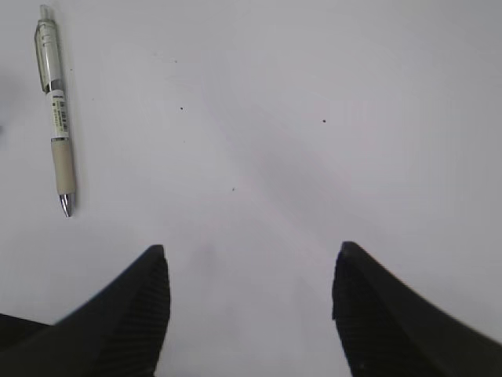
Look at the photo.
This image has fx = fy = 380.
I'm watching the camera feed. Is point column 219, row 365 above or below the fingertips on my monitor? below
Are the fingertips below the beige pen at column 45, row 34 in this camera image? yes
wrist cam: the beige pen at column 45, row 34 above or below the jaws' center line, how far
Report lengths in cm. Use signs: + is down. -5.0
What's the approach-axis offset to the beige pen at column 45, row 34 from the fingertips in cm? 18.9
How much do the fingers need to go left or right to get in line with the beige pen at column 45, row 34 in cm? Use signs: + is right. -13.7
